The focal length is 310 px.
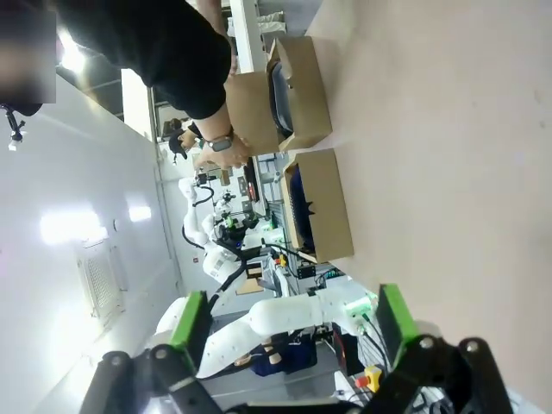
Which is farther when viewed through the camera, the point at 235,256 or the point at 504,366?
the point at 235,256

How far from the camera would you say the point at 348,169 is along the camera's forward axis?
2.000 feet

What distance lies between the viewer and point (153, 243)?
16.637ft

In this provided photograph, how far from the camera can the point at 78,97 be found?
288.8 cm

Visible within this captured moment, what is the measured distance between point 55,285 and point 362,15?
265.4cm

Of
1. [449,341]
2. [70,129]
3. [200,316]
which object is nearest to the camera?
[200,316]

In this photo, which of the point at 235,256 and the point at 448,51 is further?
the point at 235,256

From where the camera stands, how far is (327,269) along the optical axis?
2.697m

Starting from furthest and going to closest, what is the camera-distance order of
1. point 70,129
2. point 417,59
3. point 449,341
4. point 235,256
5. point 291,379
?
point 291,379, point 70,129, point 235,256, point 449,341, point 417,59

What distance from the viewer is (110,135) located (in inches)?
152.37

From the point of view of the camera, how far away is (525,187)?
0.206 m

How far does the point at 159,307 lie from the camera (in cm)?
460.7

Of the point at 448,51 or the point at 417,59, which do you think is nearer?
the point at 448,51

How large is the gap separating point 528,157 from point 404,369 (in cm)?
22.6

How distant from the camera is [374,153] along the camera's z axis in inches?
18.97

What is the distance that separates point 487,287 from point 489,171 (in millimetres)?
124

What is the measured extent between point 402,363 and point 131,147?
17.781ft

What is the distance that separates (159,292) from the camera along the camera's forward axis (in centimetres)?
475.2

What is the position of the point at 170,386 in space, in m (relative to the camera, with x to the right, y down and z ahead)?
(-0.034, 0.056, 0.085)

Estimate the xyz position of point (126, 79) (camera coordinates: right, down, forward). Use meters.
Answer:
(-2.929, -2.604, 5.181)

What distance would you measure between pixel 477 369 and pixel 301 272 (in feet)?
8.198

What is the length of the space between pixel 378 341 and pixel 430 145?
721mm

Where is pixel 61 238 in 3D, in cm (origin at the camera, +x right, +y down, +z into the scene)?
(-188.7, 22.3, 226.6)
